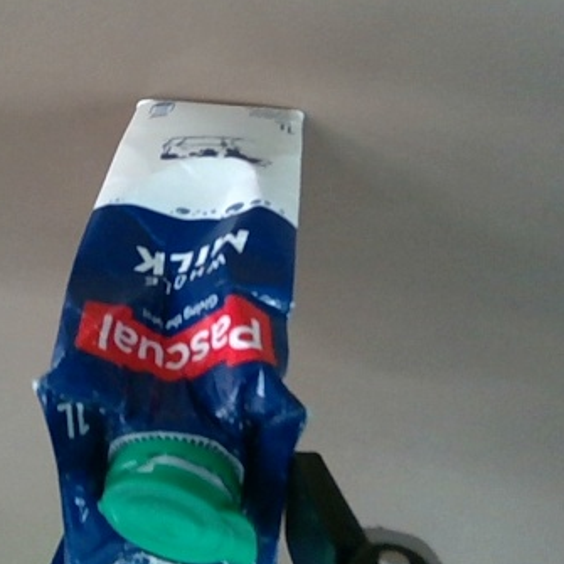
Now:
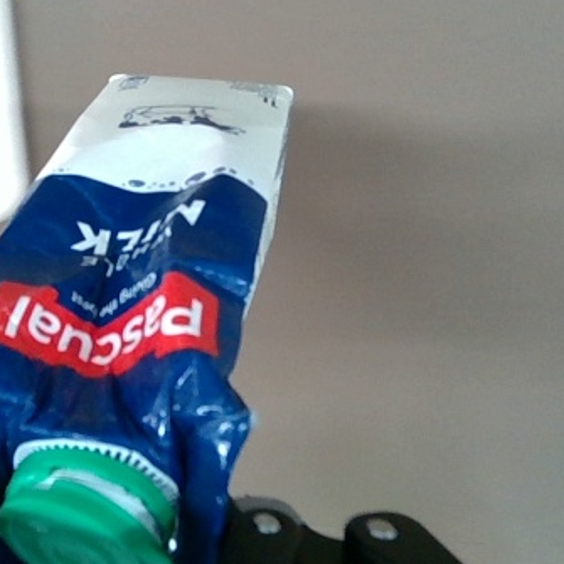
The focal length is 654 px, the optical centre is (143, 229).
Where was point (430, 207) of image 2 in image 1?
[45, 316]
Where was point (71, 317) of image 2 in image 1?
moved
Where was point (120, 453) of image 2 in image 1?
moved
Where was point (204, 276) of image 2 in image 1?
moved
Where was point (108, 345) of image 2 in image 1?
moved
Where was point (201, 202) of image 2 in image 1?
moved
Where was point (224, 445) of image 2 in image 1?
moved
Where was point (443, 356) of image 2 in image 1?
hidden
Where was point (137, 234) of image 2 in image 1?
moved
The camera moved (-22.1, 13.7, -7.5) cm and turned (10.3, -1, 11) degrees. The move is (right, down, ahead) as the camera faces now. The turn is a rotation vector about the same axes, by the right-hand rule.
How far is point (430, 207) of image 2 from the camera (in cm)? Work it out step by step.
Match in image 1: (45, 316)
Lens distortion: small
With the camera's turn undone = (45, 316) rotated by (-10.3, 1, -11) degrees = (83, 456)
Parallax in x = 83 - 430 = -347 px
Pixels from centre = 83 - 143 = -60 px
Depth = (focal length * move right - pixels from centre * move ahead) / parallax = (654 * (-22.1) - (-60) * (-7.5)) / (-347) = (-14453.4 - 450) / (-347) = -14903.4 / (-347) = 42.9 cm
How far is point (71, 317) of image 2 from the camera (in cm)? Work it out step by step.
Match in image 1: it moved, so can't triangulate
Estimated depth ≈ 14.0 cm
